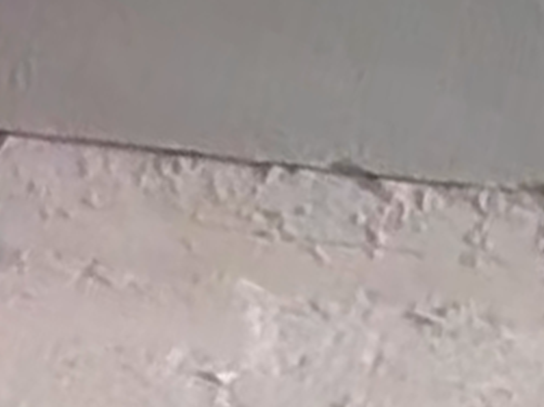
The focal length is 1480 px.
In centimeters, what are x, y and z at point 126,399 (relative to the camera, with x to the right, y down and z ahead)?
(-12.7, 17.2, 130.3)

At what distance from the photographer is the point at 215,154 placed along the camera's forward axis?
150.8 cm

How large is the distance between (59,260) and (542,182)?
0.502 m

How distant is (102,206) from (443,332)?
0.369m

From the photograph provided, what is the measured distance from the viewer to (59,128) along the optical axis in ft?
4.951

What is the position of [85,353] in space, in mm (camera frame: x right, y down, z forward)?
(-174, 141, 1385)

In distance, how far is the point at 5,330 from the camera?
1.407 meters

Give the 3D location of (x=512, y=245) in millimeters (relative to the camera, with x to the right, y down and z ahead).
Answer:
(241, 42, 1475)

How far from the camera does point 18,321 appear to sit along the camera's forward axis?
1.424 meters

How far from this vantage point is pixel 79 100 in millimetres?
1493

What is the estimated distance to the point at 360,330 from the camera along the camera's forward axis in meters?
1.484

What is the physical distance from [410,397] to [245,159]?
30.9 cm

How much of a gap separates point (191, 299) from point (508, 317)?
318 millimetres

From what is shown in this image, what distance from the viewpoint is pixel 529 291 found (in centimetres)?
148.3

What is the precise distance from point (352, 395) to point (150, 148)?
13.40 inches

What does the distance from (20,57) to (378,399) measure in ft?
1.623

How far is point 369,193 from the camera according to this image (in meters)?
1.469

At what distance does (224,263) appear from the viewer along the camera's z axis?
1515mm
